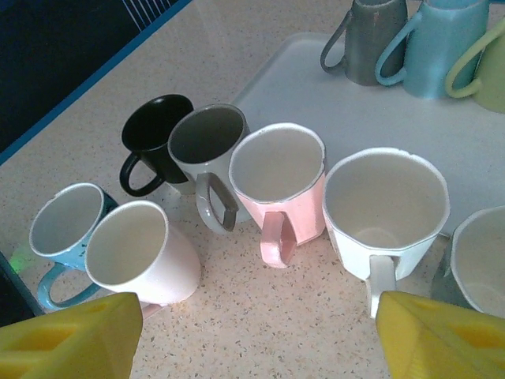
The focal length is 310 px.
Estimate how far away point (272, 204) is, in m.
0.235
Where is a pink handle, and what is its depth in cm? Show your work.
Pixel: (278, 245)
Edges: (278, 212), (278, 268)
Apparent size = 268 - 212 = 56 px
Physical size ~ 4.4 cm
Depth = focal length * physical size / apparent size = 310 * 4.4 / 56 = 24.4 cm
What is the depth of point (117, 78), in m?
0.640
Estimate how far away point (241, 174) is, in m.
0.276
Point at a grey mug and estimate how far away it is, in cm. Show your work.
Pixel: (371, 24)
Edges: (340, 24), (386, 45)
Apparent size = sqrt((386 - 340)**2 + (45 - 24)**2) = 51 px
Physical size ~ 6.5 cm
Depth = focal length * physical size / apparent size = 310 * 6.5 / 51 = 39.5 cm
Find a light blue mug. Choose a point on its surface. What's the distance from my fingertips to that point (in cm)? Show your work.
Where the fingertips would meet: pixel (258, 307), depth ~ 9.3 cm
Light blue mug: pixel (444, 28), depth ~ 32.0 cm
Forward = object depth - fingertip depth = 32.0 - 9.3 = 22.7 cm
Right of the fingertips ~ 19.8 cm
Down from the fingertips ~ -20.7 cm
Total distance = sqrt(forward**2 + right**2 + down**2) = sqrt(22.7**2 + 19.8**2 + (-20.7)**2) = 36.5 cm
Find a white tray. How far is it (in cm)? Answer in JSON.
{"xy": [460, 136], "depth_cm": 34.5}
